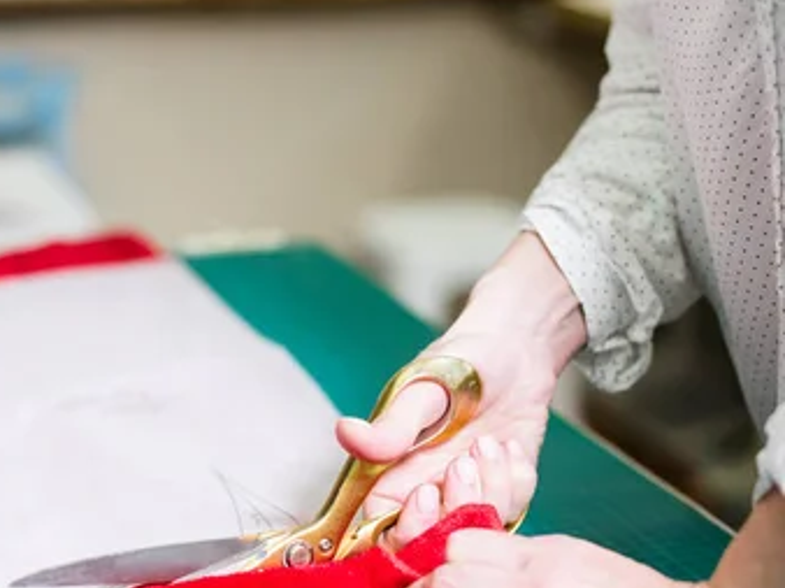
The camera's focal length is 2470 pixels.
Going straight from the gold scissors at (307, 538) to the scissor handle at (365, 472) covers 4 cm.
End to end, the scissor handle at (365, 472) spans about 12 cm.
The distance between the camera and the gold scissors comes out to 112 cm.
